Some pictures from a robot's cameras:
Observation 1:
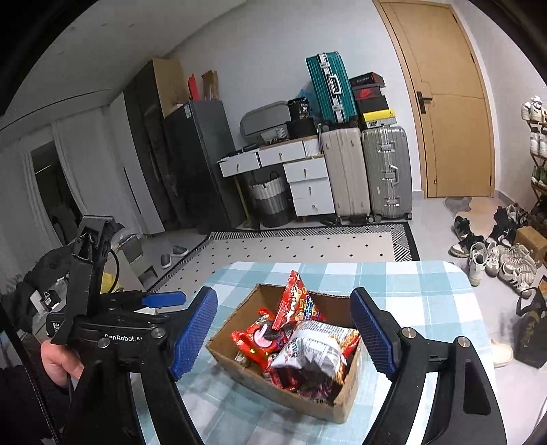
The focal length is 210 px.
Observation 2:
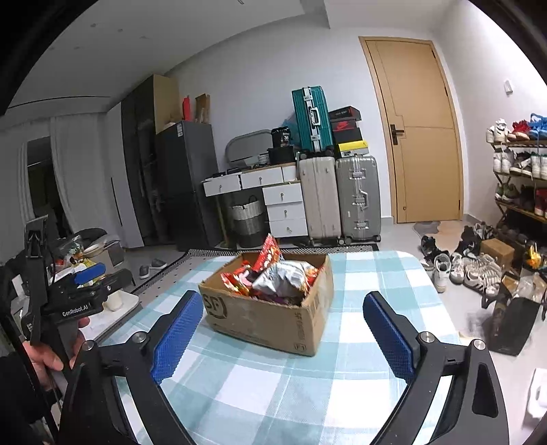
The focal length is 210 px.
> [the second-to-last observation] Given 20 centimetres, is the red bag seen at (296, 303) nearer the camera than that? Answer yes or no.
no
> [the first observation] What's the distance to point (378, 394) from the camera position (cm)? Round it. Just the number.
23
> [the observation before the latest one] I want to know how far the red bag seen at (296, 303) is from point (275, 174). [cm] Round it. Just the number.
199
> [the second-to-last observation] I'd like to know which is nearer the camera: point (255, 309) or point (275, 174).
point (255, 309)
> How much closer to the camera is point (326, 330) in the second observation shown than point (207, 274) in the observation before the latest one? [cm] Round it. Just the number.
141
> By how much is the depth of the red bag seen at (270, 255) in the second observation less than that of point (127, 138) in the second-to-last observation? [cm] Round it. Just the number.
194
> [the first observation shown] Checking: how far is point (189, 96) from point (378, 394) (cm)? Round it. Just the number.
310
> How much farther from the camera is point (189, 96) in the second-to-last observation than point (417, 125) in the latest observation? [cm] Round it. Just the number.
29
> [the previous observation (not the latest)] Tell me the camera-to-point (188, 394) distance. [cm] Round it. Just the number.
29
